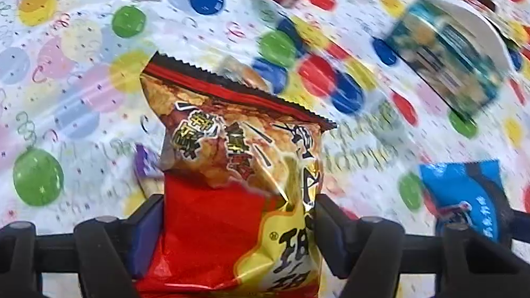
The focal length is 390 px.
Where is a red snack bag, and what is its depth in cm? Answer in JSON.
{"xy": [239, 161], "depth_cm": 12.9}
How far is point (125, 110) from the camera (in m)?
0.352
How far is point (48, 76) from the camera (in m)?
0.347
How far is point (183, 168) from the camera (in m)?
0.132
